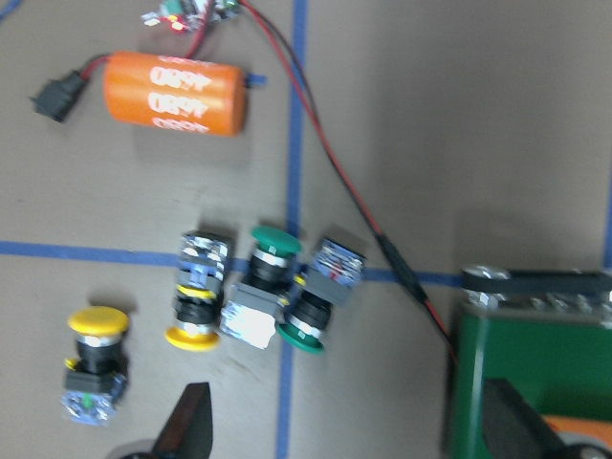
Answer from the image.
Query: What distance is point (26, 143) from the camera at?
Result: That's 32.3 centimeters.
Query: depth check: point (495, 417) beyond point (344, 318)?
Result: no
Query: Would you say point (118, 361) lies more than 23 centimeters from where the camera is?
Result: yes
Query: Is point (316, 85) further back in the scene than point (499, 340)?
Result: yes
